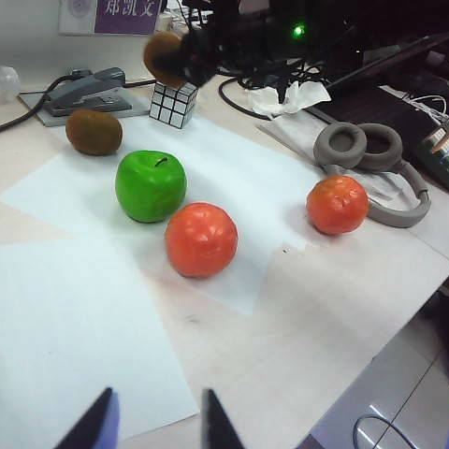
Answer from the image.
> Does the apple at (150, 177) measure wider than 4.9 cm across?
Yes
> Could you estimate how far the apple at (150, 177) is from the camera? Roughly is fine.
From where the picture was taken, the apple at (150, 177) is about 45 cm away.
